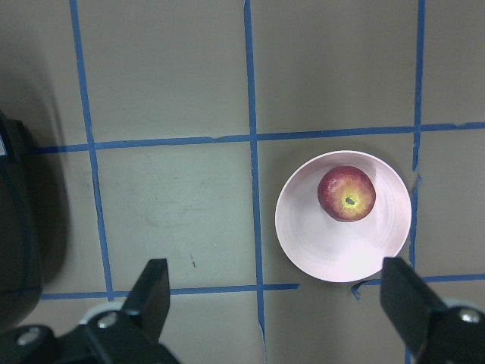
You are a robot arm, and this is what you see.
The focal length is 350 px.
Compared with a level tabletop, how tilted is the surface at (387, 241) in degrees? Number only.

37

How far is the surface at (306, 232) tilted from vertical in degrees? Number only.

79

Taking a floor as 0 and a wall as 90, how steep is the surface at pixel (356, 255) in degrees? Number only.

20

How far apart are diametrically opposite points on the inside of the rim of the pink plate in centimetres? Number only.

18

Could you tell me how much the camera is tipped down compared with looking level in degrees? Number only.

79

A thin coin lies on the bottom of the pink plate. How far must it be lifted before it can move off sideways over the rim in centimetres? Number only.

2

